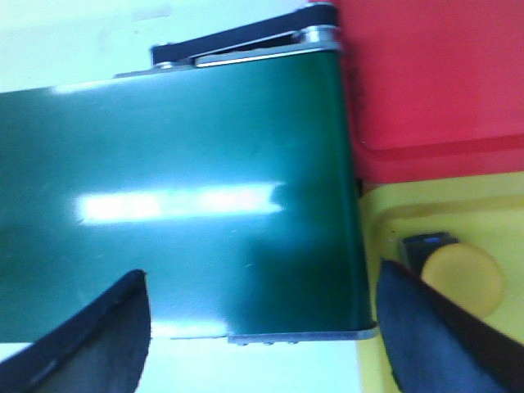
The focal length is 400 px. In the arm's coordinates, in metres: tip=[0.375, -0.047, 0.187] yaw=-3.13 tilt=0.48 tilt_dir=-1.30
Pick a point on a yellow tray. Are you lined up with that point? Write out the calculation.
Yellow tray: pixel (479, 209)
Going straight down, the gripper lands at: (290, 267)
Gap right in the image ≈ 0.115 m
Gap up in the image ≈ 0.029 m
Image right, in the arm's axes = (cos(yaw), sin(yaw)) = (cos(-3.13), sin(-3.13)) = (-1.000, -0.012)
Image up, in the arm's axes = (-sin(yaw), cos(yaw)) = (0.012, -1.000)
Move = gap right × image right + gap up × image up = 0.115 × (-1.000, -0.012) + 0.029 × (0.012, -1.000) = (-0.115, -0.030) m
Target = tip + move = (0.375, -0.047) + (-0.115, -0.030) = (0.260, -0.077) m
Distance to move = √((-0.115)² + (-0.030)²) = 0.119 m
Lined up (within 0.02 m)? 0.119 ≥ 0.02, so no
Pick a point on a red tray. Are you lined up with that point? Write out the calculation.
Red tray: pixel (435, 69)
Going straight down, the gripper lands at: (290, 267)
Gap right in the image ≈ 0.097 m
Gap up in the image ≈ 0.123 m
Image right, in the arm's axes = (cos(yaw), sin(yaw)) = (cos(-3.13), sin(-3.13)) = (-1.000, -0.012)
Image up, in the arm's axes = (-sin(yaw), cos(yaw)) = (0.012, -1.000)
Move = gap right × image right + gap up × image up = 0.097 × (-1.000, -0.012) + 0.123 × (0.012, -1.000) = (-0.096, -0.124) m
Target = tip + move = (0.375, -0.047) + (-0.096, -0.124) = (0.279, -0.171) m
Distance to move = √((-0.096)² + (-0.124)²) = 0.157 m
Lined up (within 0.02 m)? 0.157 ≥ 0.02, so no
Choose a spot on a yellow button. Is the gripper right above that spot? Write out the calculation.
Yellow button: pixel (461, 270)
Going straight down, the gripper lands at: (290, 267)
Gap right in the image ≈ 0.082 m
Gap up in the image ≈ -0.002 m
Image right, in the arm's axes = (cos(yaw), sin(yaw)) = (cos(-3.13), sin(-3.13)) = (-1.000, -0.012)
Image up, in the arm's axes = (-sin(yaw), cos(yaw)) = (0.012, -1.000)
Move = gap right × image right + gap up × image up = 0.082 × (-1.000, -0.012) + (-0.002) × (0.012, -1.000) = (-0.082, 0.001) m
Target = tip + move = (0.375, -0.047) + (-0.082, 0.001) = (0.293, -0.046) m
Distance to move = √((-0.082)² + 0.001²) = 0.082 m
Lined up (within 0.02 m)? 0.082 ≥ 0.02, so no
